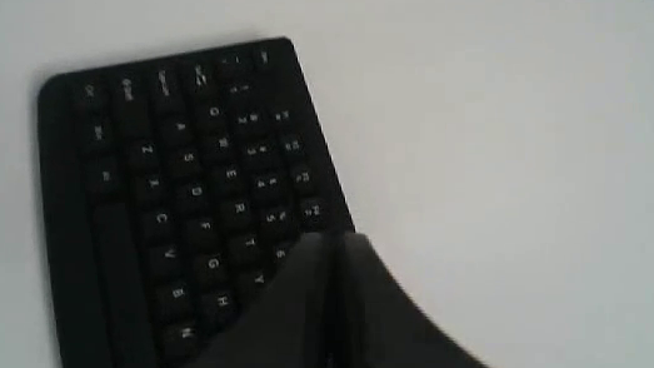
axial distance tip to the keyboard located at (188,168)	7 inches
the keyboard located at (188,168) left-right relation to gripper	left
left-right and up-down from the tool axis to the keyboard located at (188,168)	3 inches to the left, 2 inches down
